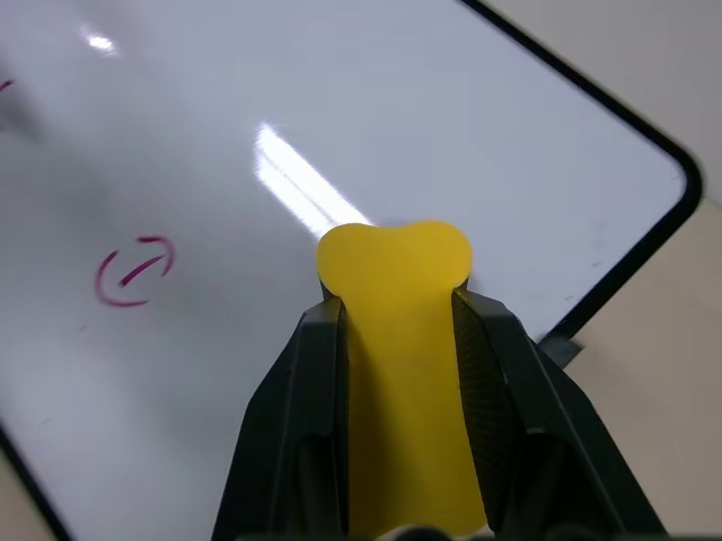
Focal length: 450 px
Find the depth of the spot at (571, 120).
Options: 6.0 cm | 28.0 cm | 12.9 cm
12.9 cm

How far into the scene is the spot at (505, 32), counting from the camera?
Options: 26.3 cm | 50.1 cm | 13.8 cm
13.8 cm

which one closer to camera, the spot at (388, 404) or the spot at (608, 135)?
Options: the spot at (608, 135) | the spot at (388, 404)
the spot at (388, 404)

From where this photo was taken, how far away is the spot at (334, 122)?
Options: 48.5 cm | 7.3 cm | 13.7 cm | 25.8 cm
13.7 cm

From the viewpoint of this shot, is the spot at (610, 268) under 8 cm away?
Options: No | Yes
No

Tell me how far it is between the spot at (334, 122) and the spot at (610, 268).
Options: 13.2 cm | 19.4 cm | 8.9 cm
8.9 cm

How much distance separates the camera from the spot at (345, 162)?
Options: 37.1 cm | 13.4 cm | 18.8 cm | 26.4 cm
13.4 cm

